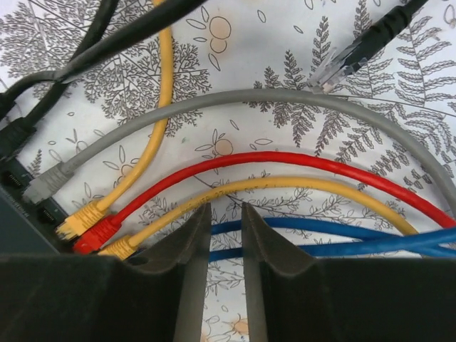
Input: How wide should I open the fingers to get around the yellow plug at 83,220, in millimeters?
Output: 12mm
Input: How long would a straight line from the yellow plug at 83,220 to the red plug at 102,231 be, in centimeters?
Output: 1.3cm
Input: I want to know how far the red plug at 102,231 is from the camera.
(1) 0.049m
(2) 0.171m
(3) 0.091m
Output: (2) 0.171m
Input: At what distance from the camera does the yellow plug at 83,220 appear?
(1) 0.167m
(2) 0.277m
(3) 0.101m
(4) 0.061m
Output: (1) 0.167m
